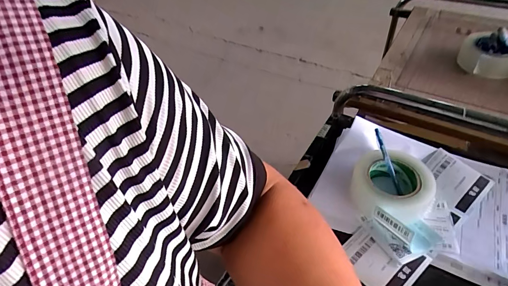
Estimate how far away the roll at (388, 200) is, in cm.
52.8
